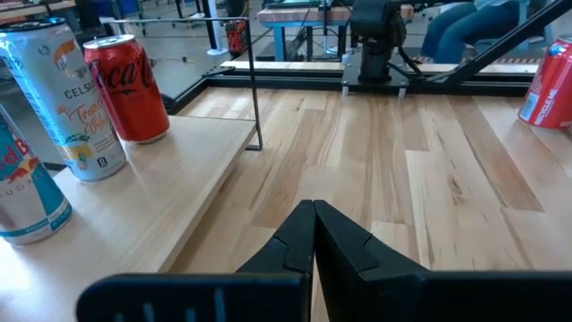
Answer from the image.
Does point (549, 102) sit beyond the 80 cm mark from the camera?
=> No.
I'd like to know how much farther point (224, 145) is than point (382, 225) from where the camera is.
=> 6.4 cm.
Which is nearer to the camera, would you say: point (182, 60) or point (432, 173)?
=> Point (432, 173).
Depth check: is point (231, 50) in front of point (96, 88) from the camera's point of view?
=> No.
